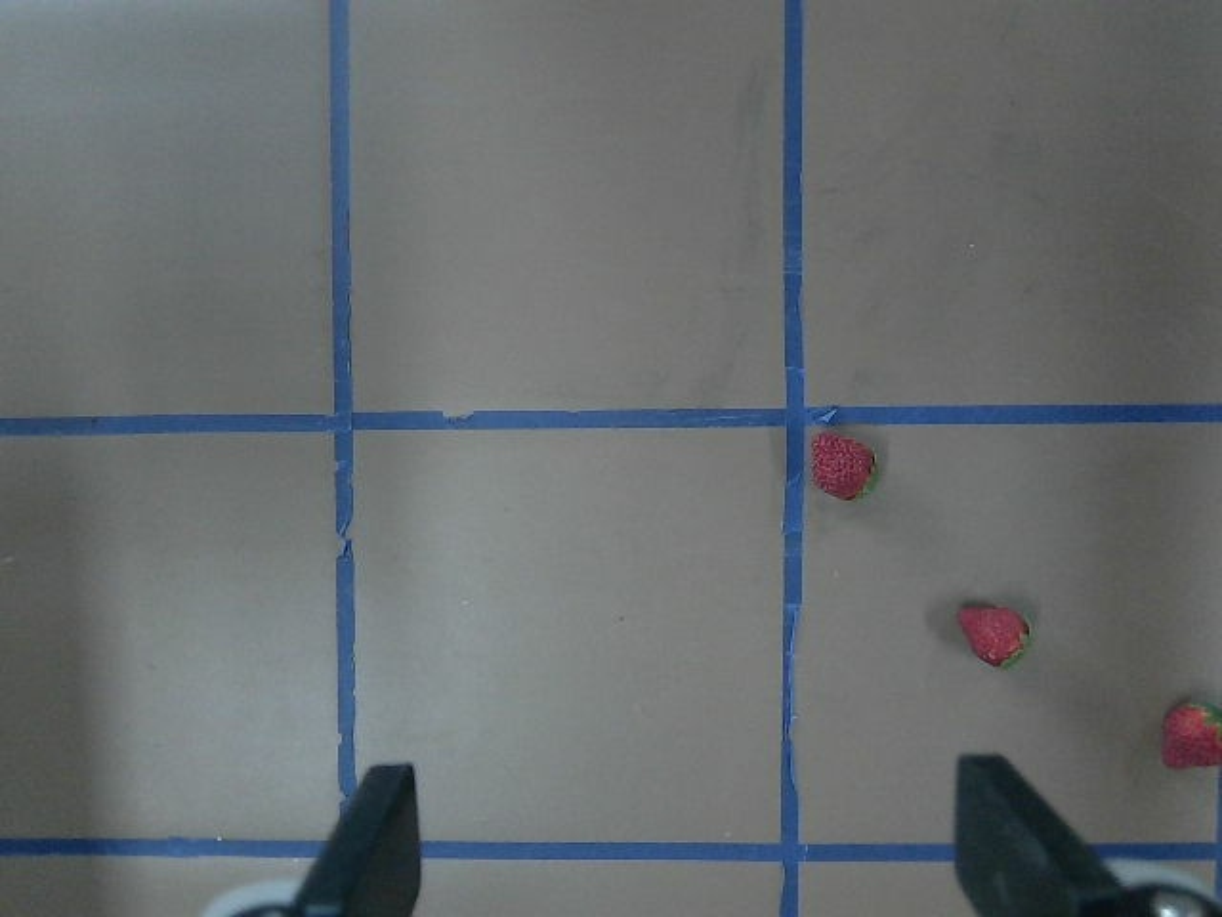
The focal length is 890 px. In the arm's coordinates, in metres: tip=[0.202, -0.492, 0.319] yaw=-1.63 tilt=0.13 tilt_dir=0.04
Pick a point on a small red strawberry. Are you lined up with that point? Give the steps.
Small red strawberry: at (1190, 725)
Spot straight below the gripper: (651, 580)
Error right in the picture: about 0.281 m
Error up in the picture: about -0.080 m
Picture right, in the arm's axes = (cos(yaw), sin(yaw)) = (cos(-1.63), sin(-1.63)) = (-0.059, -0.998)
Picture up, in the arm's axes = (-sin(yaw), cos(yaw)) = (0.998, -0.059)
Move = error right * picture right + error up * picture up = 0.281 * (-0.059, -0.998) + (-0.080) * (0.998, -0.059) = (-0.096, -0.276) m
New position = tip + move = (0.202, -0.492) + (-0.096, -0.276) = (0.106, -0.768) m
Distance to move = sqrt((-0.096)^2 + (-0.276)^2) = 0.292 m
Lined up (within 0.02 m)? 0.292 >= 0.02, so no
